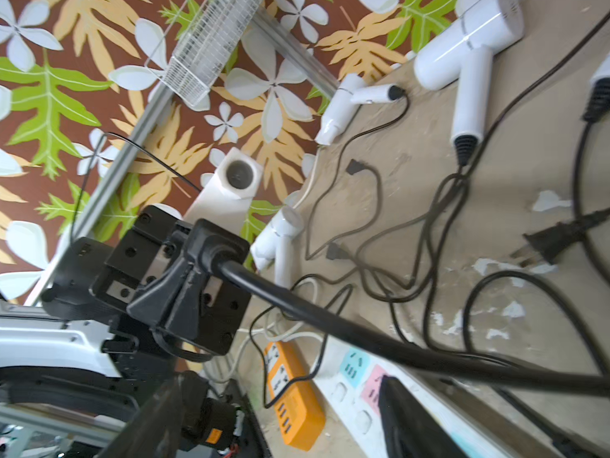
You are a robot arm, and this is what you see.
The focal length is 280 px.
In this picture, the plug at 549,242 is left of the gripper or right? -> right
what's the side-to-side gap from the fingers to the white power strip at 352,372
(Unit: cm) -> right by 7.9 centimeters
Compute the depth of the white power strip at 352,372 in camera coordinates. (Unit: cm) -> approximately 29.9 centimeters
What's the approach-axis offset to the plug at 549,242 from the fingertips, in cm? -> approximately 13.1 centimeters
